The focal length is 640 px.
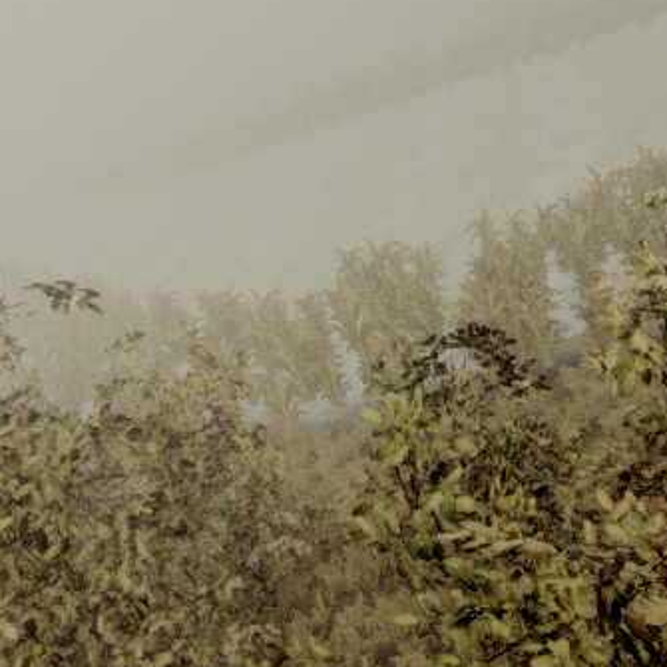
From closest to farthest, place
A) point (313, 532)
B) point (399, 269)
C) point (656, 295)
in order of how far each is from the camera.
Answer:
point (656, 295), point (313, 532), point (399, 269)

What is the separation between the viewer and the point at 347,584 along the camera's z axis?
29.6 ft

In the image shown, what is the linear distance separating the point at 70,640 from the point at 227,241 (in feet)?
73.3

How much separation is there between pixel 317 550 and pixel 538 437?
500cm

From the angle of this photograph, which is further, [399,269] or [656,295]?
[399,269]

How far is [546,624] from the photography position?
3.06 metres

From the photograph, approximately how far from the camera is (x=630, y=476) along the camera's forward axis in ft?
12.9

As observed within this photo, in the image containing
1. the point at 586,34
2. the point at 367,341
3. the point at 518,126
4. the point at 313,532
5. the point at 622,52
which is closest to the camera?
the point at 313,532

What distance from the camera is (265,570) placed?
30.1 feet

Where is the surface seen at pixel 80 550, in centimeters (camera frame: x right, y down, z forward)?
(-224, 188, 565)

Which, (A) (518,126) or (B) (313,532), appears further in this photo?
(A) (518,126)

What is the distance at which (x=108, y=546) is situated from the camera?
5611mm

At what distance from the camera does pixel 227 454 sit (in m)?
8.40

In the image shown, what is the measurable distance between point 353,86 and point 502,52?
1107cm

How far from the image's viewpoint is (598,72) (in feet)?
92.5

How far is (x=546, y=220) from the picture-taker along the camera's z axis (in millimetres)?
13548

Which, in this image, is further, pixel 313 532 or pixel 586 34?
pixel 586 34

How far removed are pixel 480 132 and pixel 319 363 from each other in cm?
1803

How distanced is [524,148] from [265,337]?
14329 mm

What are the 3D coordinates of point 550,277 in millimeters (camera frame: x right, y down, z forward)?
(4842, -1335, 14789)
